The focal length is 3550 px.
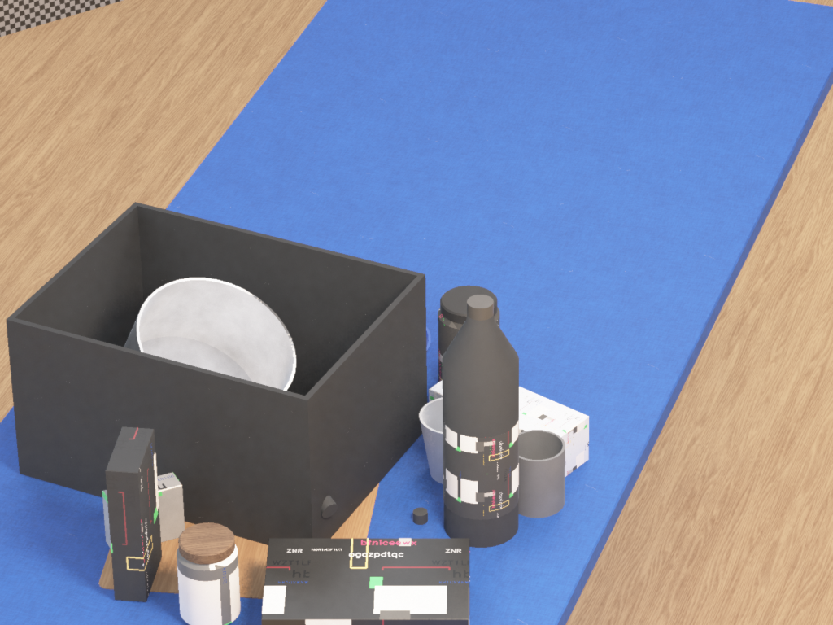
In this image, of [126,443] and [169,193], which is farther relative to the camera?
[169,193]

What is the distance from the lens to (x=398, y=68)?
16.848ft

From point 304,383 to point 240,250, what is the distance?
0.626 feet

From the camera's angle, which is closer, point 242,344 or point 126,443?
point 126,443

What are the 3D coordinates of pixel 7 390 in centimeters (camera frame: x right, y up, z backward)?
(-70.8, -13.5, -615.2)

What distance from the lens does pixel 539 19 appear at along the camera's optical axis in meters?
5.26

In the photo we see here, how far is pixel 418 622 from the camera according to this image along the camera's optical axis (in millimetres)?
3922

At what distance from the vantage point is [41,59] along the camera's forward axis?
717.8 cm

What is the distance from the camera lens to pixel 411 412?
4.29 metres

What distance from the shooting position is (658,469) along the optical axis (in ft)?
19.43

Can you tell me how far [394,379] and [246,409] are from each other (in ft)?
0.78

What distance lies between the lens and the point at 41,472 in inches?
167.71

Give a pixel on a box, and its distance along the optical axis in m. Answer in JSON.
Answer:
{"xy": [367, 582], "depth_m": 3.978}

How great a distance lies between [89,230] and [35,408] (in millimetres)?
2412

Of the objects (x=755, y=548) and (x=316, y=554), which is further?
(x=755, y=548)

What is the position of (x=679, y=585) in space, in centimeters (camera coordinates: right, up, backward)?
(41.9, -43.4, -565.0)

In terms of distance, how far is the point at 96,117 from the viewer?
6969 millimetres

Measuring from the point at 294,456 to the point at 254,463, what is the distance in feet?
0.20
